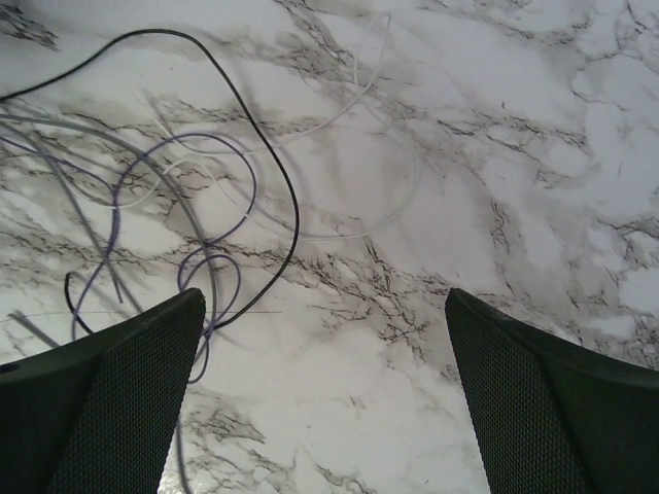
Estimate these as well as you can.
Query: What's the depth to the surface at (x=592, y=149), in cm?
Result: 32.4 cm
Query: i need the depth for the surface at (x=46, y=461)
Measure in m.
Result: 0.068 m
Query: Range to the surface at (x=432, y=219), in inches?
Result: 11.9 in
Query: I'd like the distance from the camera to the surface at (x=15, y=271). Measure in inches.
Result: 10.4 in
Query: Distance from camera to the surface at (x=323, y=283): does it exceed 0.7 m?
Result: no
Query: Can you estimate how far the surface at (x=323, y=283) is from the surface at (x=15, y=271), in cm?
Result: 20.5 cm
